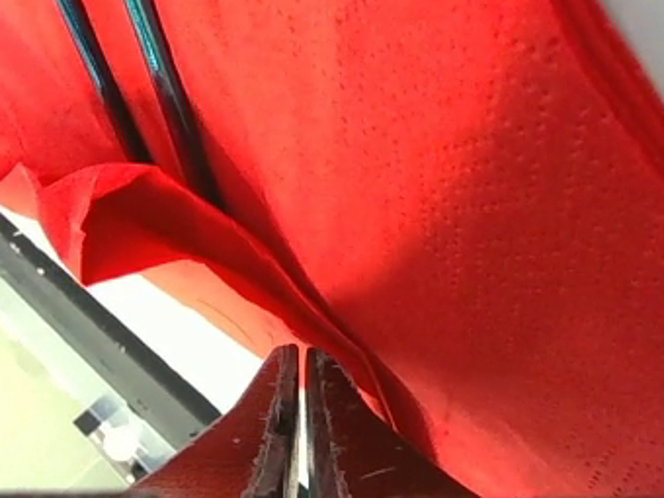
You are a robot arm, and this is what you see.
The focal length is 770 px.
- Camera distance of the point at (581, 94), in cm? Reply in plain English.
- The point at (581, 94) is at a depth of 6.7cm.
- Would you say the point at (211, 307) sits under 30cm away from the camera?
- yes
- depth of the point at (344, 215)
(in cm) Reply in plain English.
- The distance between the lens and the point at (344, 215) is 11.2cm.
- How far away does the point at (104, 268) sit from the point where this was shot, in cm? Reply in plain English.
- From the viewpoint of this photo, the point at (104, 268) is 15.2cm away.
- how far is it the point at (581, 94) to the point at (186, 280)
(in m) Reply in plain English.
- In the real scene, the point at (581, 94) and the point at (186, 280) are separated by 0.121m, point to point.
